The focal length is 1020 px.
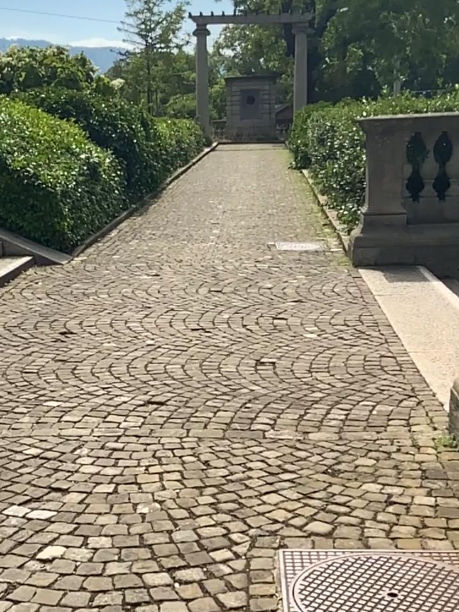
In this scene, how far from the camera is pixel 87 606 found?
122 inches

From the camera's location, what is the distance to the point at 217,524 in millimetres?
3693

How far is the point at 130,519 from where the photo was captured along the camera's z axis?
3.74 m

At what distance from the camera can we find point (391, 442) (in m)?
4.55
